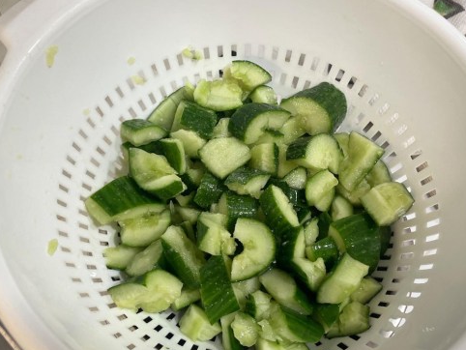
Teleop here, how wide is the green cucumber piece at [120, 201] so I can set the jaws? Measure in inches. Number only.
0.9

Estimate the camera's range to the green cucumber piece at [120, 201]. Measure in inches. Number only.
17.1

